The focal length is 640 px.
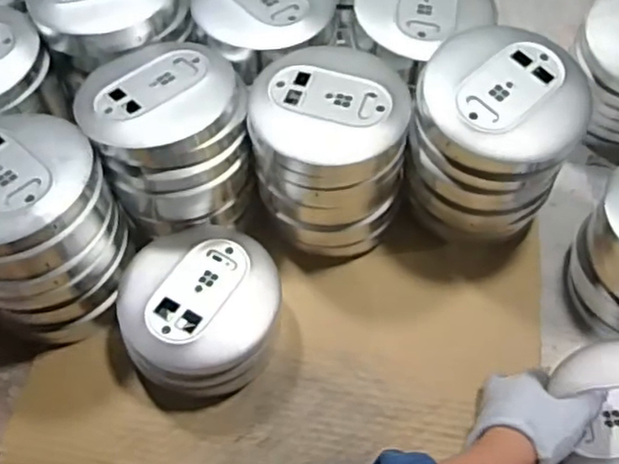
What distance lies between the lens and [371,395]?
56.3 centimetres

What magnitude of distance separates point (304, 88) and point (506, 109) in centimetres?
16.7

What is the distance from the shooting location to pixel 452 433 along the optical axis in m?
0.55

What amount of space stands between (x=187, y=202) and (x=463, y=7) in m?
0.32

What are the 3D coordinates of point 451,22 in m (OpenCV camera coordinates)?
(0.132, -0.195, 0.593)

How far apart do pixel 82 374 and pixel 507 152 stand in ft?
1.35

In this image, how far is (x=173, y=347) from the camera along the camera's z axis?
519 millimetres

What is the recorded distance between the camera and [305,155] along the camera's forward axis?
1.741 ft

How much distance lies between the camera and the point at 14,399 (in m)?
0.57

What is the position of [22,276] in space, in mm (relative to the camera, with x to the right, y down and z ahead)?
(-236, 37, 533)

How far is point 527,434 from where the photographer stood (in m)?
0.43

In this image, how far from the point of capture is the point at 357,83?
1.784 feet

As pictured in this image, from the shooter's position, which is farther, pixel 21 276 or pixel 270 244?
pixel 270 244

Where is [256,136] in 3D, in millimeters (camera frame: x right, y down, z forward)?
(-44, -80, 537)

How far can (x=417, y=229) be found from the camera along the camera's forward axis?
639 mm

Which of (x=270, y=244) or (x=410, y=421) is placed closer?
(x=410, y=421)

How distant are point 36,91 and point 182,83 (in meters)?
0.15

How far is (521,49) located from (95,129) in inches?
14.09

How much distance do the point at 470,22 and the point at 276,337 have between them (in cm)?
34.3

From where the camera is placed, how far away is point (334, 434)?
542 millimetres
